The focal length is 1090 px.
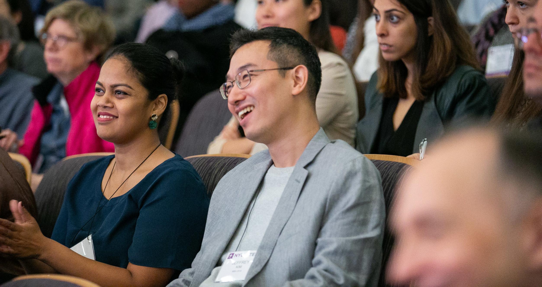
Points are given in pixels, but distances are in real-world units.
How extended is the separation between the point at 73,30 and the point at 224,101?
1.16 meters

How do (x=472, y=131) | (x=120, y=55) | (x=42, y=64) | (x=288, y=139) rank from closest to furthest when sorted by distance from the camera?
(x=472, y=131)
(x=288, y=139)
(x=120, y=55)
(x=42, y=64)

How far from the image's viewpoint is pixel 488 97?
4445 mm

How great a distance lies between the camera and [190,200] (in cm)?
357

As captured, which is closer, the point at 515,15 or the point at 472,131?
the point at 472,131

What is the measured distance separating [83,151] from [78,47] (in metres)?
0.87

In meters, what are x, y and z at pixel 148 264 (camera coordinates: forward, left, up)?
(3.34, 0.38, -0.37)

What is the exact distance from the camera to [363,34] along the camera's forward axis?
24.5 ft

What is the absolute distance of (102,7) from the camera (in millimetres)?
11109

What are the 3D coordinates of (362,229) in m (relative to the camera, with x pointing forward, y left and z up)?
(2.75, -0.23, -0.22)

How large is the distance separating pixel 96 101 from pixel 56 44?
9.03ft

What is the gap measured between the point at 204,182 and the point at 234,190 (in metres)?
0.74

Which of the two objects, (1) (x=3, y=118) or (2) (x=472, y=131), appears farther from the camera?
(1) (x=3, y=118)

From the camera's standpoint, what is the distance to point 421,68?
467 cm

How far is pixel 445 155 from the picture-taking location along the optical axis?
152 cm

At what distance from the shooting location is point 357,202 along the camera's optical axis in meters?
2.76

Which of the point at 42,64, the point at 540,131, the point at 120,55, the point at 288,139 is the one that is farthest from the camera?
the point at 42,64

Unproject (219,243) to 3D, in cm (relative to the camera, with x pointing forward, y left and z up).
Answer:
(322, 15, -30)

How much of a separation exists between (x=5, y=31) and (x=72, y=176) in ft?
8.34

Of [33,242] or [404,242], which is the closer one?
[404,242]

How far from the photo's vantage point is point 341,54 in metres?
5.49

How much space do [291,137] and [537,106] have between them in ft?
2.60

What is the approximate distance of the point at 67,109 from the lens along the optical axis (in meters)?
6.64
